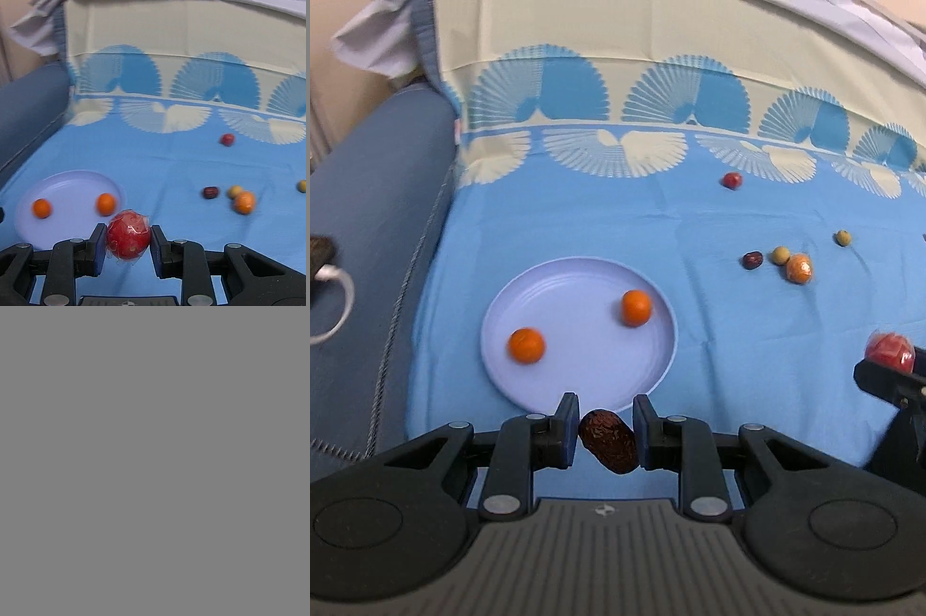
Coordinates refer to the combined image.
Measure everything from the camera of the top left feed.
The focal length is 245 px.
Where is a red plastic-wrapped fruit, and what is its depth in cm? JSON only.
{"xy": [128, 239], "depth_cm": 12.7}
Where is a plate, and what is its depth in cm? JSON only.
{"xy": [66, 183], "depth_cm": 48.1}
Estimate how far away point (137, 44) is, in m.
0.66
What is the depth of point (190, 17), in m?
0.57
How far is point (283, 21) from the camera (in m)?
0.49
